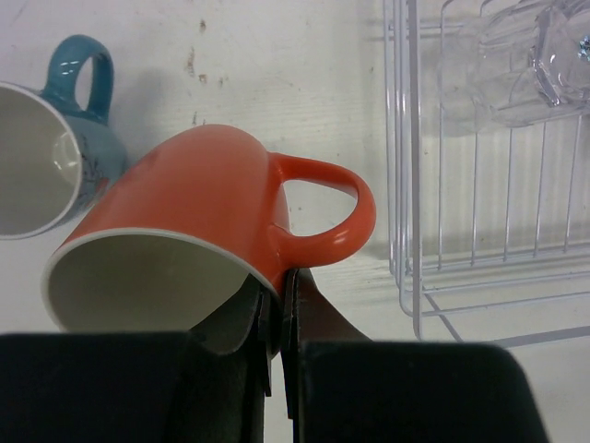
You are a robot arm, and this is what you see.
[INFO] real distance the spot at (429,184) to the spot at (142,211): 10 in
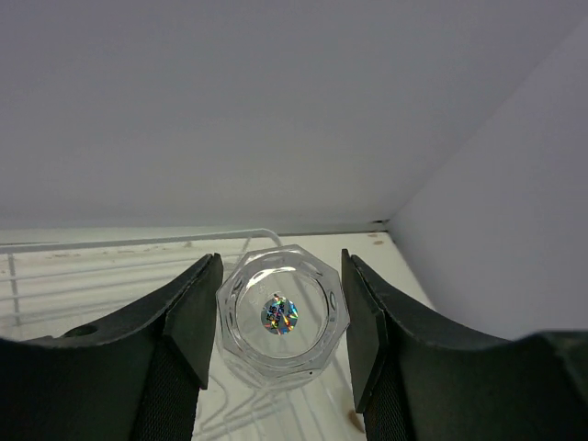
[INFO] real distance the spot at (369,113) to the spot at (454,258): 15 in
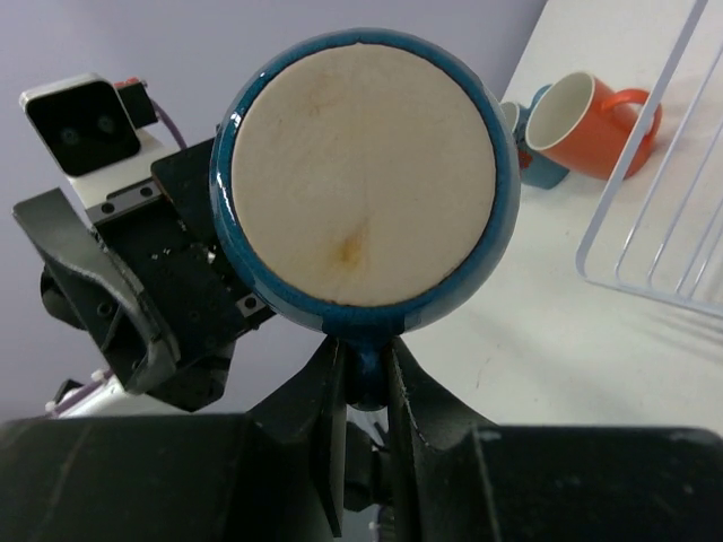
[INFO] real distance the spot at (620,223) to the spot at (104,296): 18 in
